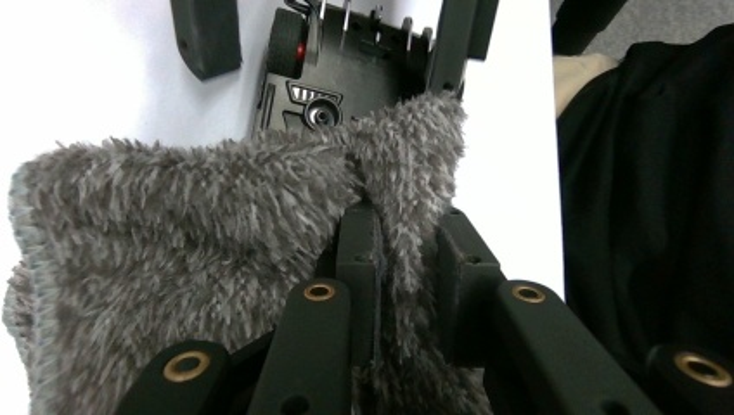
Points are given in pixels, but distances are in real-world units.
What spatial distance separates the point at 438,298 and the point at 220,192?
0.050m

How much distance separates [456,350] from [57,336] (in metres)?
0.080

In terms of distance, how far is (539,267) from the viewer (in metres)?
0.155

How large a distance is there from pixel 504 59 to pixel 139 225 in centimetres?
16.4

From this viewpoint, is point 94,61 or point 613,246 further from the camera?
point 613,246

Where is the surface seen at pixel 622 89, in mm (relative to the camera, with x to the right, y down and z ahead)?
(190, -89, 278)

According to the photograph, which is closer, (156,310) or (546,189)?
(156,310)

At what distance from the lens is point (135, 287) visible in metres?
0.077

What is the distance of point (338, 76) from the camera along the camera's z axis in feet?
0.335

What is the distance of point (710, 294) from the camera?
0.204 m

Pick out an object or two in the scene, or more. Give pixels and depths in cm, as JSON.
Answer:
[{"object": "toy car", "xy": [347, 78], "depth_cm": 10.4}, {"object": "grey cloth", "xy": [173, 234], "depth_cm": 7.9}]

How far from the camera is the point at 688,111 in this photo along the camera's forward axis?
24.2 centimetres

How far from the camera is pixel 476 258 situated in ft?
0.232

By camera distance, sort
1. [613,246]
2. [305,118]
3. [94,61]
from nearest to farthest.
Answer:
[305,118] < [94,61] < [613,246]

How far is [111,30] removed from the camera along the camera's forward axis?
15.1cm

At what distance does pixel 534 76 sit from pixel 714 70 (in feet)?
0.568

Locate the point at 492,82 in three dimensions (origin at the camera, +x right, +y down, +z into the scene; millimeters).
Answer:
(57, -57, 171)

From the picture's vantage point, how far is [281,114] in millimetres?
96
